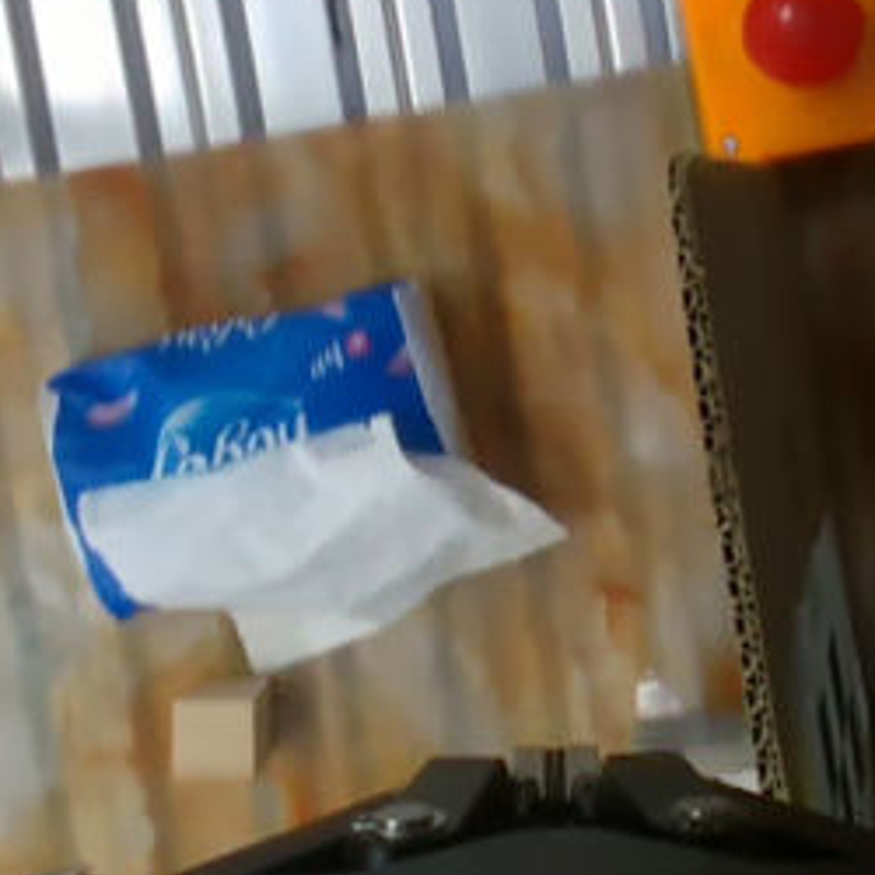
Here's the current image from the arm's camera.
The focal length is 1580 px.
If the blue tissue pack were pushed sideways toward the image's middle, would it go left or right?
Right
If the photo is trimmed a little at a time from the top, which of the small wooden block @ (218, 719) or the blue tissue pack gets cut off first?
The blue tissue pack
